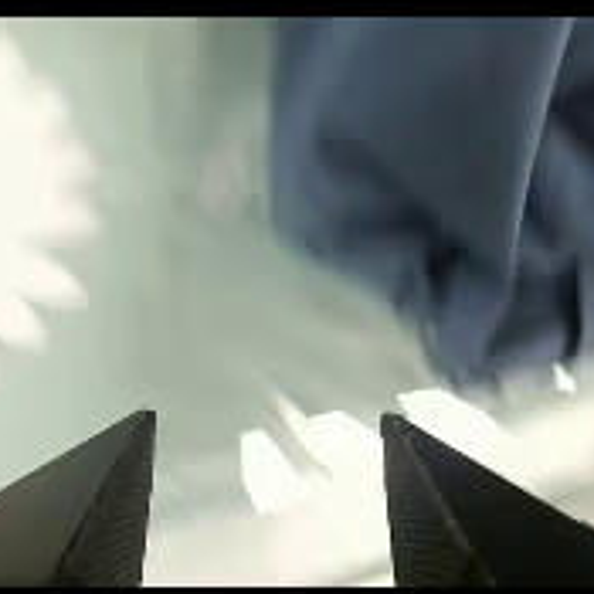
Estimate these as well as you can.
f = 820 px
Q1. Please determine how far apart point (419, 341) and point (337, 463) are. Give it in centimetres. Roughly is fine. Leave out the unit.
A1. 6

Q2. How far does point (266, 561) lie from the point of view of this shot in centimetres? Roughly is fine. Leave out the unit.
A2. 32

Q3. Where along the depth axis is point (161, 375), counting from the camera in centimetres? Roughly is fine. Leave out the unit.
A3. 29

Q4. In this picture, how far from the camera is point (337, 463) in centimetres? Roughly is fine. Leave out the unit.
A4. 33

